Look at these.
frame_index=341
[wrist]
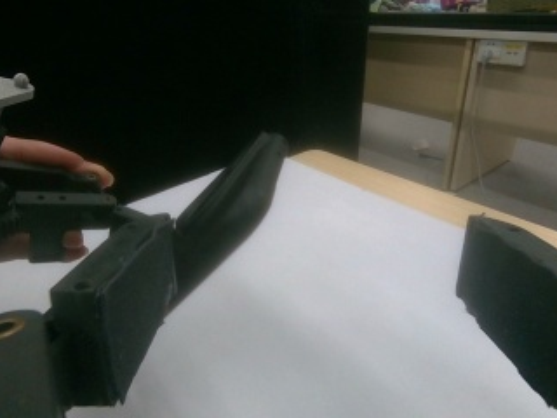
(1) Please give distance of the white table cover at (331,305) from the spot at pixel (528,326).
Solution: distance from the white table cover at (331,305) to the spot at pixel (528,326) is roughly 25.9 cm
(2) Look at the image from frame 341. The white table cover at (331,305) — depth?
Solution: Looking through the camera, the white table cover at (331,305) is about 32.7 cm away.
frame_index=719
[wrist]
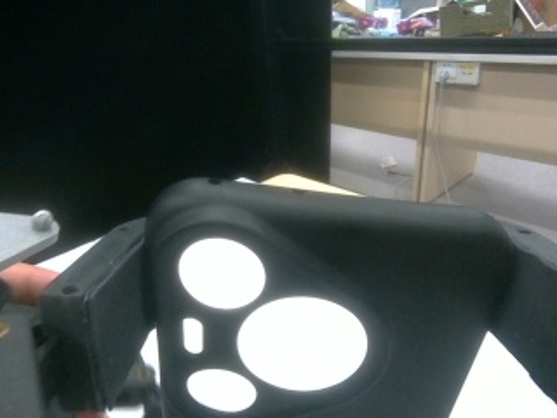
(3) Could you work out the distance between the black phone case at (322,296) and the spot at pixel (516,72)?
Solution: distance from the black phone case at (322,296) to the spot at pixel (516,72) is roughly 157.7 cm
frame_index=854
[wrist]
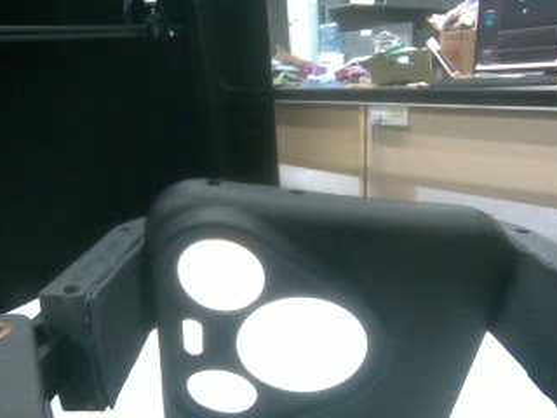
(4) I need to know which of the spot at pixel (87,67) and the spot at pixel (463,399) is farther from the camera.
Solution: Out of the spot at pixel (87,67) and the spot at pixel (463,399), the one further from the camera is the spot at pixel (87,67).
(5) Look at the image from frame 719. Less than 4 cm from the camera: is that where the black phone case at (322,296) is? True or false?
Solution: False
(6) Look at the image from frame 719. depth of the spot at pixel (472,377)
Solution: The distance from the camera to the spot at pixel (472,377) is 26.8 cm.
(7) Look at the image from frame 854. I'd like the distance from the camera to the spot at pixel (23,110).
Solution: The depth of the spot at pixel (23,110) is 104.6 cm.
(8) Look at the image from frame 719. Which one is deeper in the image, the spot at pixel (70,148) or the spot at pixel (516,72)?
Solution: Of the spot at pixel (516,72) and the spot at pixel (70,148), the more distant from the viewpoint is the spot at pixel (516,72).
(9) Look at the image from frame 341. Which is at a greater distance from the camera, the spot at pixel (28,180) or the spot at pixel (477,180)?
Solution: Of the spot at pixel (28,180) and the spot at pixel (477,180), the one with the larger depth is the spot at pixel (477,180).
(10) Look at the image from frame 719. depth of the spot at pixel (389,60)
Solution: Seen from the camera, the spot at pixel (389,60) lies at a depth of 163.4 cm.
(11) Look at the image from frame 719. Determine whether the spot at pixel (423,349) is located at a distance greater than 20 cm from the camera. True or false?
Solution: False
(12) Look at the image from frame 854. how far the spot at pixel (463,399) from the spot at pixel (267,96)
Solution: As the crow flies, the spot at pixel (463,399) to the spot at pixel (267,96) is 122.4 cm.
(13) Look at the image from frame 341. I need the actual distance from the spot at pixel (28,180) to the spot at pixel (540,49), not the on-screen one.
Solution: The real-world distance between the spot at pixel (28,180) and the spot at pixel (540,49) is approximately 159.4 cm.
